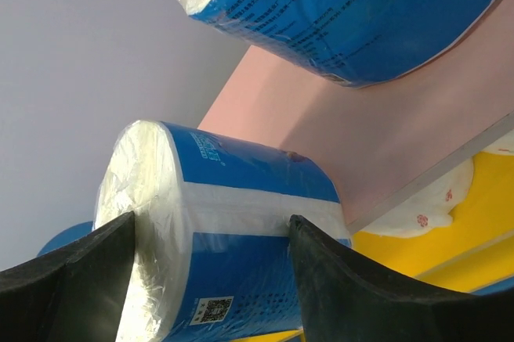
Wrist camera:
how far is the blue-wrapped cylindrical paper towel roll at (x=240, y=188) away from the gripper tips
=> Roughly 2.1 centimetres
